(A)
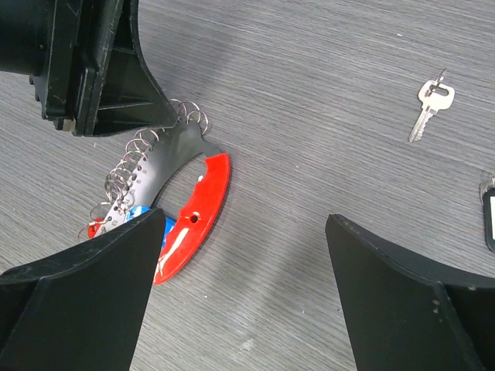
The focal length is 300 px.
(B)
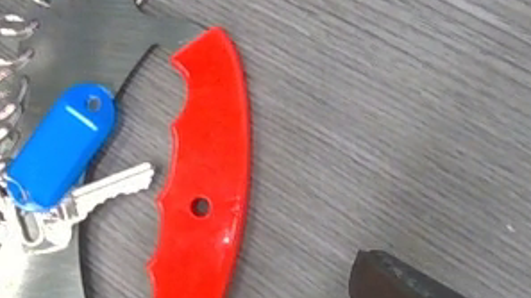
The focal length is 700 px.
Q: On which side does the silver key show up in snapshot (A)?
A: Right.
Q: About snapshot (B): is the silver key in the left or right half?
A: Left.
